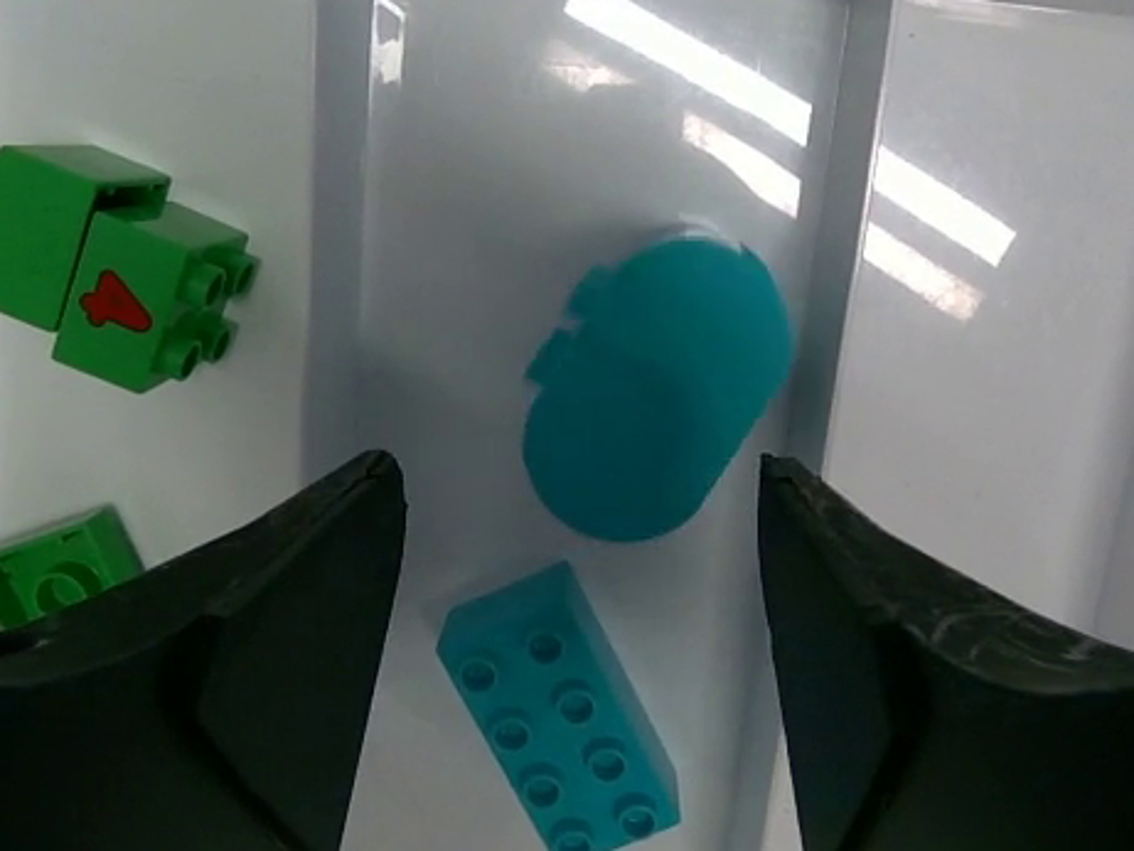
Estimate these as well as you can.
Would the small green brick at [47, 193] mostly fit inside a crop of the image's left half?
yes
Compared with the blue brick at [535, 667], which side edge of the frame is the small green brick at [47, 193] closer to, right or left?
left
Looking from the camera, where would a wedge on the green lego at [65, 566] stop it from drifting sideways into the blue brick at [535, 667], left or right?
right
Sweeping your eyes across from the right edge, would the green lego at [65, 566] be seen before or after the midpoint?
after
